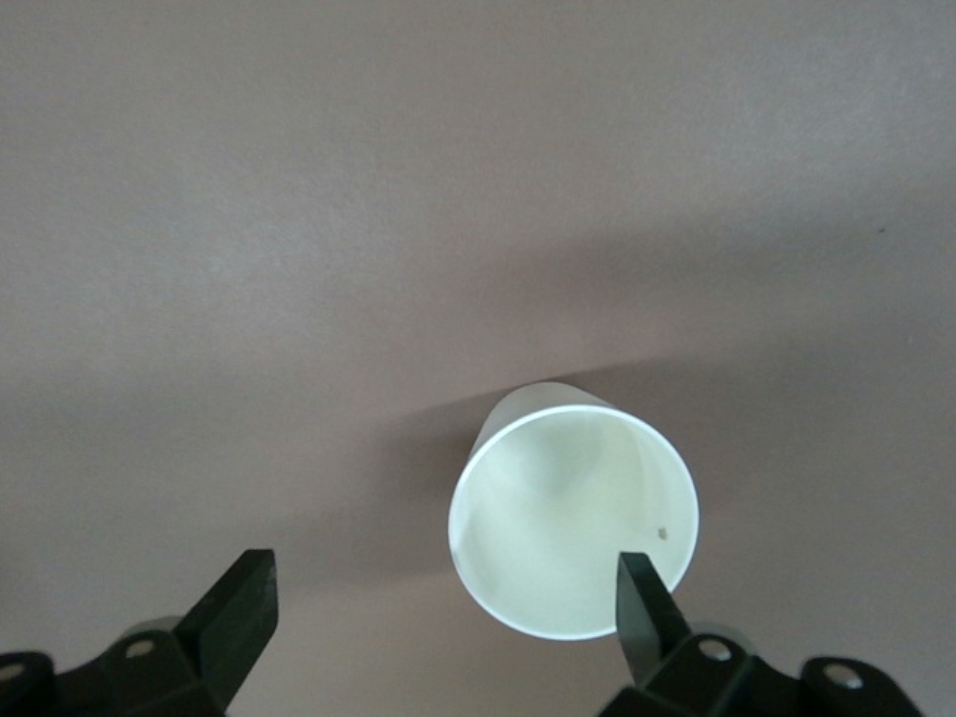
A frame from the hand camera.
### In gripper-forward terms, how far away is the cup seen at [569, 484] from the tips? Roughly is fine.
About 95 millimetres

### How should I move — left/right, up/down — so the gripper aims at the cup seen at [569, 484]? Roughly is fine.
49 millimetres right and 1 millimetre up

